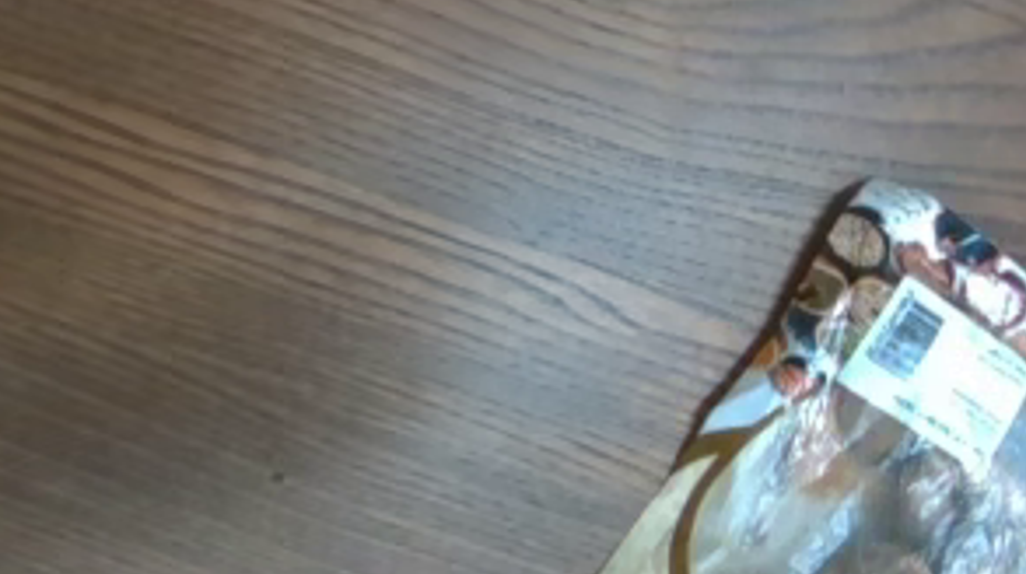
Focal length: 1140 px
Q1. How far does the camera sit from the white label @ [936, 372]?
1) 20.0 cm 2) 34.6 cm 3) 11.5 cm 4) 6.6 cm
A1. 2

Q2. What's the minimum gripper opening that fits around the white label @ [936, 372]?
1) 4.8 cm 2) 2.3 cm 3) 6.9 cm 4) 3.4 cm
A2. 1

